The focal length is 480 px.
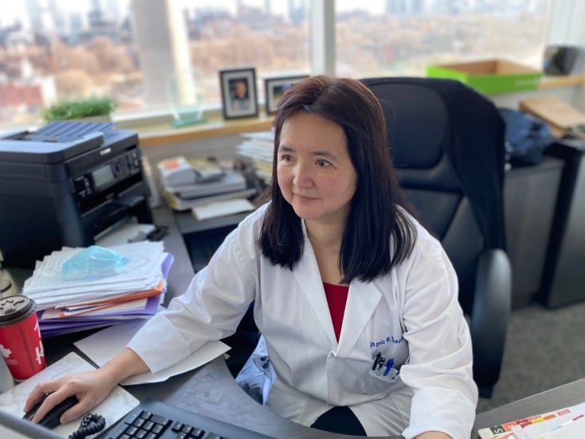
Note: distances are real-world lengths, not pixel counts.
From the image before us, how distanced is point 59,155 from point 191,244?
1.96 ft

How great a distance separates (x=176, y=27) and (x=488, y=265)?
1545 millimetres

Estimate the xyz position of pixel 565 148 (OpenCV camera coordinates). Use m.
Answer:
(1.18, -0.30, 2.10)

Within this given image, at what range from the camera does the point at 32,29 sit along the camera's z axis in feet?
5.95

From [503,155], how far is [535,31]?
1763mm

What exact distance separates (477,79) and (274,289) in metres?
1.66

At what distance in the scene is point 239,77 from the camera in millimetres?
1970

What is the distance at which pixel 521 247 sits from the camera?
219 cm

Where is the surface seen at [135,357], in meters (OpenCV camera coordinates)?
(-0.29, 0.25, 0.87)

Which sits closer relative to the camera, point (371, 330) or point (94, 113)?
point (371, 330)

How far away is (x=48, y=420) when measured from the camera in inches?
29.8

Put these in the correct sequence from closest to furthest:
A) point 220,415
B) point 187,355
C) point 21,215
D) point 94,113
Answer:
point 220,415
point 187,355
point 21,215
point 94,113

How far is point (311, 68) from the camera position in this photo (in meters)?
2.26

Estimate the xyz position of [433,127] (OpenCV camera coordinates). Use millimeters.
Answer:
(368, -239, 1261)

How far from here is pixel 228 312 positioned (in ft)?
3.30

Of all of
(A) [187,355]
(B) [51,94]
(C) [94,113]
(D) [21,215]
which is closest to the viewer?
(A) [187,355]

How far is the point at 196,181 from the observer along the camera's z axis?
1.66 metres

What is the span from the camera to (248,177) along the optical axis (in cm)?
180

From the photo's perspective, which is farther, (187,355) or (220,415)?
(187,355)

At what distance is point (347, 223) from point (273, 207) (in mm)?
162

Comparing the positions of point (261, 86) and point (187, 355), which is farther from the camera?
point (261, 86)

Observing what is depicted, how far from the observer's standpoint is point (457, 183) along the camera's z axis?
1295mm

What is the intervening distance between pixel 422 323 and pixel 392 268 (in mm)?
122
